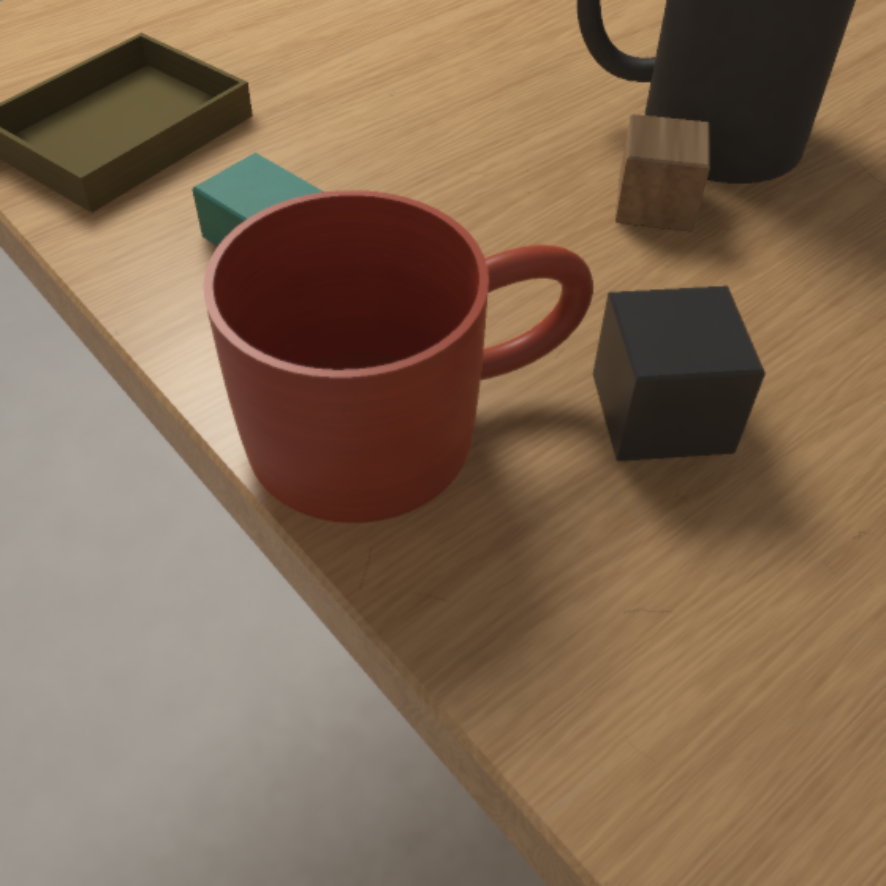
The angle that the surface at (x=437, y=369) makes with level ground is 90 deg.
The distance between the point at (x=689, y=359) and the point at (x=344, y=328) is 0.115 metres.
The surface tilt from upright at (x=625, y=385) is 0 deg.
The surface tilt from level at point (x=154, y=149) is 90 deg.
